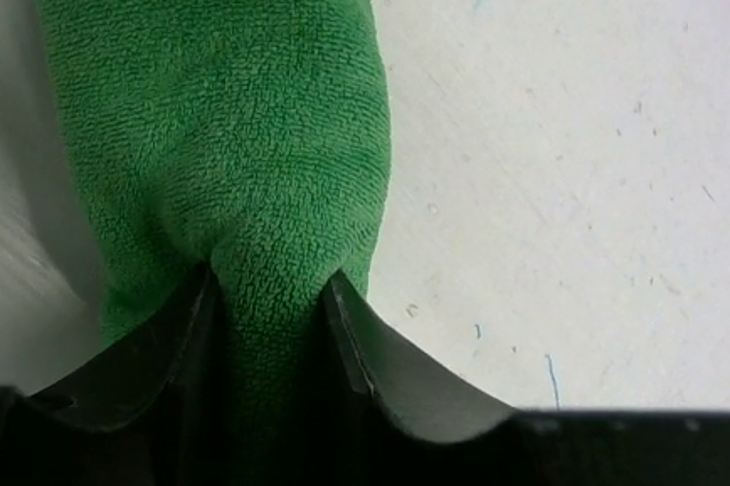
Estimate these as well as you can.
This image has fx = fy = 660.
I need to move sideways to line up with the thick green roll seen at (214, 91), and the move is 0.4 inches to the left.
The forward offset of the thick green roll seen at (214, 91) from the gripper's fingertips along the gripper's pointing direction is 0.8 inches.
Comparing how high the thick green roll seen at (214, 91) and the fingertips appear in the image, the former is higher.
